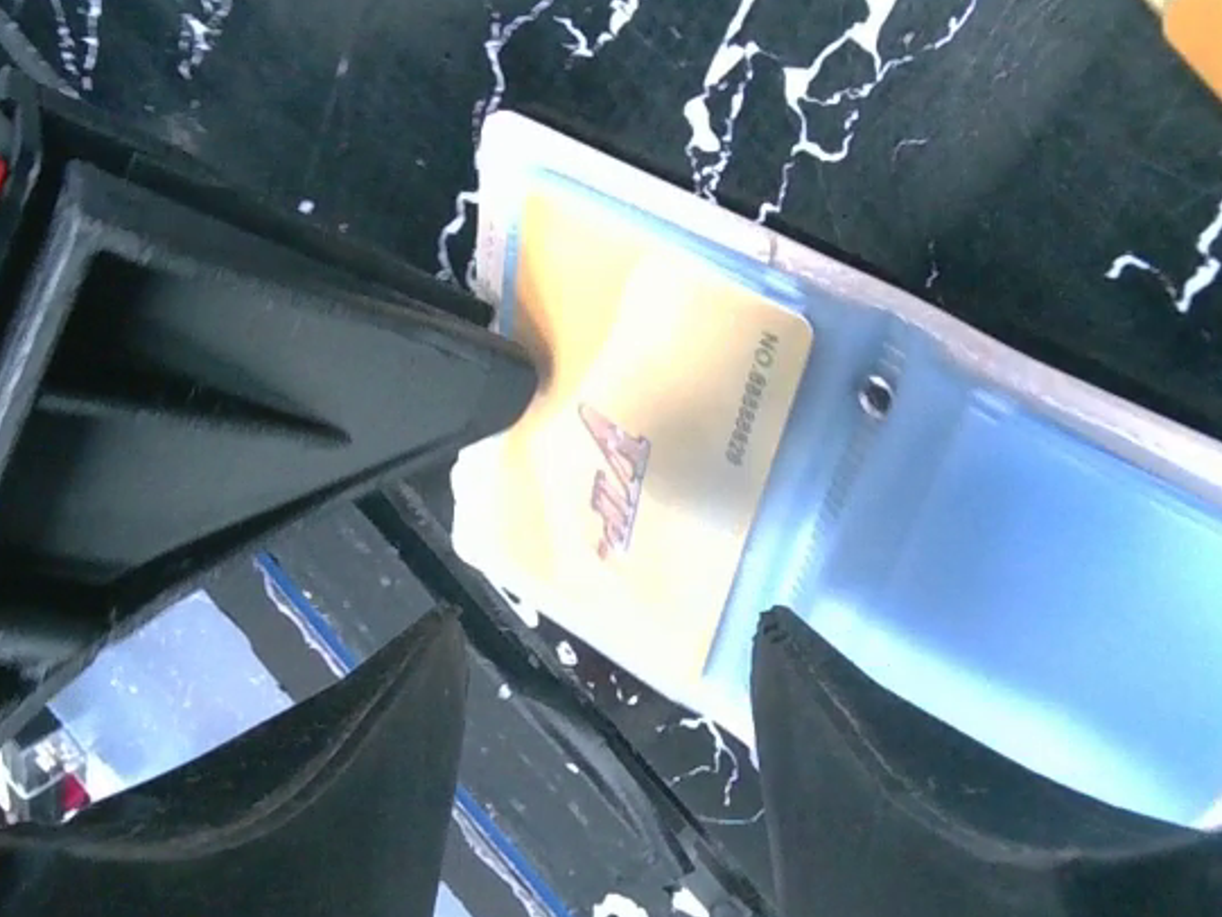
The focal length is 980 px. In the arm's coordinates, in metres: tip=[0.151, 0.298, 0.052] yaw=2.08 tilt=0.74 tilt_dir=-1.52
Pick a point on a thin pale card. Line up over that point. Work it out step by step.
Thin pale card: pixel (606, 498)
Spot straight below the gripper: (717, 530)
Error right in the image ≈ -0.023 m
Error up in the image ≈ -0.003 m
Image right, in the arm's axes = (cos(yaw), sin(yaw)) = (cos(2.08), sin(2.08)) = (-0.487, 0.873)
Image up, in the arm's axes = (-sin(yaw), cos(yaw)) = (-0.873, -0.487)
Move = error right × image right + error up × image up = -0.023 × (-0.487, 0.873) + (-0.003) × (-0.873, -0.487) = (0.014, -0.019) m
Goal = tip + move = (0.151, 0.298) + (0.014, -0.019) = (0.165, 0.279) m
Distance to move = √(0.014² + (-0.019)²) = 0.024 m
Lined up before the move (within 0.02 m)? 0.024 ≥ 0.02, so no
